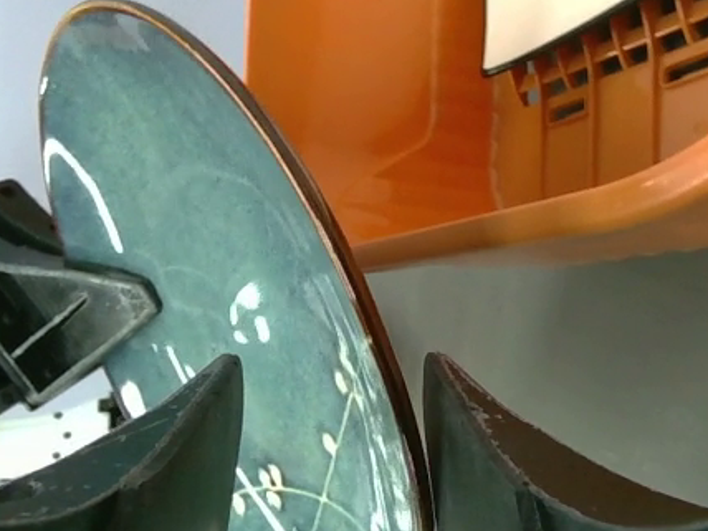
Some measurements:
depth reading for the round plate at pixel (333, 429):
16.6 cm
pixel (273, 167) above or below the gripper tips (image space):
above
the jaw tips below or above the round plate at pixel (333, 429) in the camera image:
above
